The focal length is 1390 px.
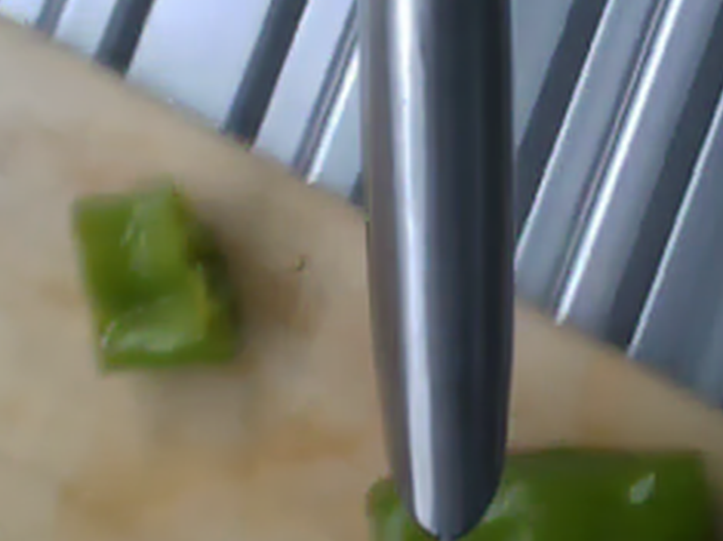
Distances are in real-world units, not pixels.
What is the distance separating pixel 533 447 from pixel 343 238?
0.245 ft

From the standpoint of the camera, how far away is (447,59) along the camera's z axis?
144 mm

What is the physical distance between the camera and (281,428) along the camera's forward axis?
0.37 metres

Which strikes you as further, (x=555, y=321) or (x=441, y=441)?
(x=555, y=321)

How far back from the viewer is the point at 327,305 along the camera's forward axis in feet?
1.21

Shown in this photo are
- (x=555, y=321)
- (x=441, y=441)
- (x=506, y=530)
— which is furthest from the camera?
(x=555, y=321)

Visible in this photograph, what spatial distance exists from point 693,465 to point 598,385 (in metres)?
0.04

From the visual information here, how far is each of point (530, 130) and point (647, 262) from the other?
49 mm

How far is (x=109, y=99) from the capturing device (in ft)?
1.22

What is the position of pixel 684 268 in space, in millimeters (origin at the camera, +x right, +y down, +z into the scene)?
(90, 0, 382)

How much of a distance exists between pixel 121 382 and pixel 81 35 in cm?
9.8

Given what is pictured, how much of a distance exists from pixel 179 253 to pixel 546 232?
103mm

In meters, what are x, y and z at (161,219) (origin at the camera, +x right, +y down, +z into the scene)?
(-0.049, -0.012, 0.345)

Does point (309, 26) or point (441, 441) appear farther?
point (309, 26)

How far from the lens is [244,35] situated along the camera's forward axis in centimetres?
39.0

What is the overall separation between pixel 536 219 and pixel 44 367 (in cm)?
13.8

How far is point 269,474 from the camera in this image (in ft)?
1.21

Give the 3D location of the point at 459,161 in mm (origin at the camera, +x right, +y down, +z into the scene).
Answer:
(10, -12, 147)

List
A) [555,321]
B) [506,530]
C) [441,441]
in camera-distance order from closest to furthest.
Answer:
[441,441] < [506,530] < [555,321]

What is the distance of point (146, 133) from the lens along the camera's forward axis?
0.37m

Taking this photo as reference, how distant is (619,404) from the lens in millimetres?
364

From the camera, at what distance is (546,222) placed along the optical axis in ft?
1.26
